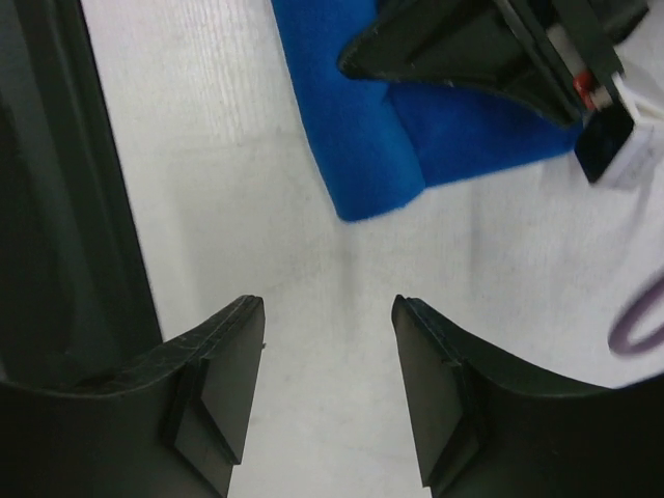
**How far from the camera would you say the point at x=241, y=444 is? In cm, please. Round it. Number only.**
12

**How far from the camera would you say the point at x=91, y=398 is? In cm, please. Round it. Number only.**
4

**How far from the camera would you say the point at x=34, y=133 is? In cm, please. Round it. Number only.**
26

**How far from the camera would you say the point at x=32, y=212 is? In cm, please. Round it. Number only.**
28

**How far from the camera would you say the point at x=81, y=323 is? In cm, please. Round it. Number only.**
31

